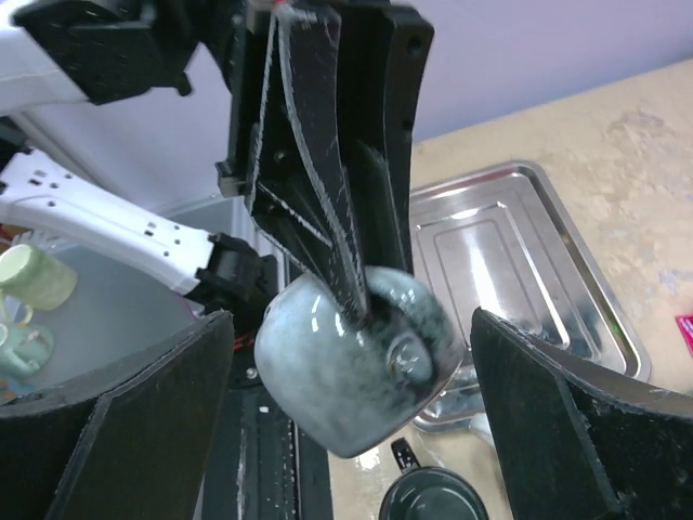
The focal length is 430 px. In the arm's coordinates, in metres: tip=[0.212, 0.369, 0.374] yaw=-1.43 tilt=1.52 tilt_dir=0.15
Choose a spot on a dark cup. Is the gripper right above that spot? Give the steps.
Dark cup: pixel (427, 493)
Spot straight below the gripper: (376, 363)
Gap right in the image ~ -0.011 m (measured in the arm's xy plane; from this camera angle, the point appears right of the landing spot)
Gap up in the image ~ -0.015 m
Image right, in the arm's axes = (cos(yaw), sin(yaw)) = (cos(-1.43), sin(-1.43)) = (0.140, -0.990)
Image up, in the arm's axes = (-sin(yaw), cos(yaw)) = (0.990, 0.140)
Move = gap right * image right + gap up * image up = -0.011 * (0.140, -0.990) + (-0.015) * (0.990, 0.140) = (-0.016, 0.009) m
Goal = tip + move = (0.212, 0.369) + (-0.016, 0.009) = (0.196, 0.378) m
Length of the move = sqrt((-0.016)**2 + 0.009**2) = 0.018 m
Lined up (within 0.02 m)? 0.018 < 0.02, so yes
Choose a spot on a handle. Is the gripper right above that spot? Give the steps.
Handle: pixel (403, 452)
Spot straight below the gripper: (376, 363)
Gap right in the image ~ -0.030 m (measured in the arm's xy plane; from this camera angle, the point appears right of the landing spot)
Gap up in the image ~ 0.019 m (measured in the arm's xy plane; from this camera angle, the point appears below the landing spot)
Image right, in the arm's axes = (cos(yaw), sin(yaw)) = (cos(-1.43), sin(-1.43)) = (0.140, -0.990)
Image up, in the arm's axes = (-sin(yaw), cos(yaw)) = (0.990, 0.140)
Move = gap right * image right + gap up * image up = -0.030 * (0.140, -0.990) + 0.019 * (0.990, 0.140) = (0.015, 0.032) m
Goal = tip + move = (0.212, 0.369) + (0.015, 0.032) = (0.227, 0.401) m
Length of the move = sqrt(0.015**2 + 0.032**2) = 0.035 m
Lined up (within 0.02 m)? 0.035 >= 0.02, so no
